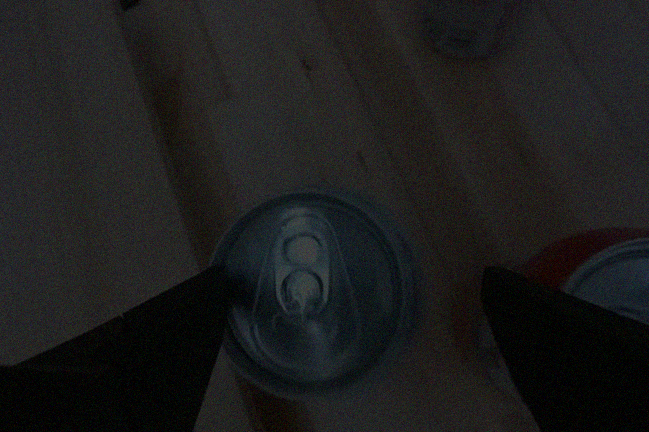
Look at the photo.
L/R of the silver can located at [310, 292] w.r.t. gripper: left
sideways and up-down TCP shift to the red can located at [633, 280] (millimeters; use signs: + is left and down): -65, -10
